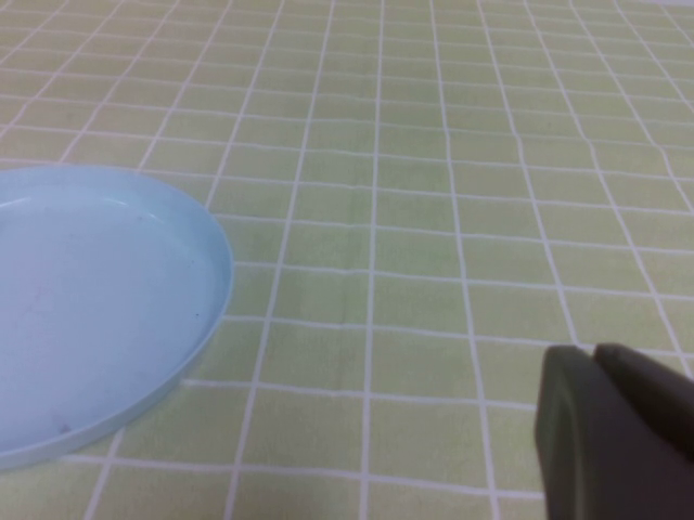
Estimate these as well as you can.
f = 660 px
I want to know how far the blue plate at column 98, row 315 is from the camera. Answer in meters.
approximately 0.318 m

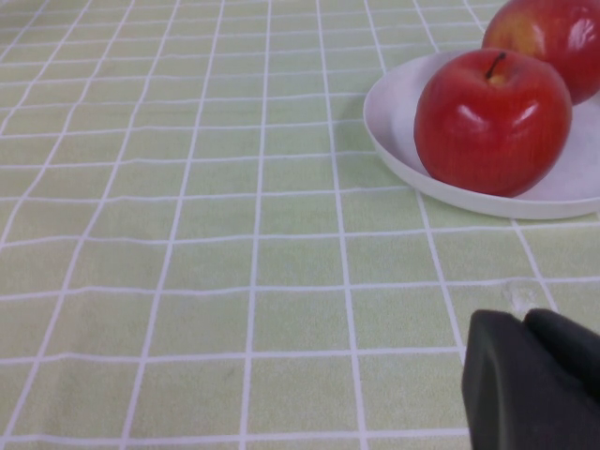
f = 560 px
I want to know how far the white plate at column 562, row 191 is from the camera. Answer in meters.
approximately 0.330 m

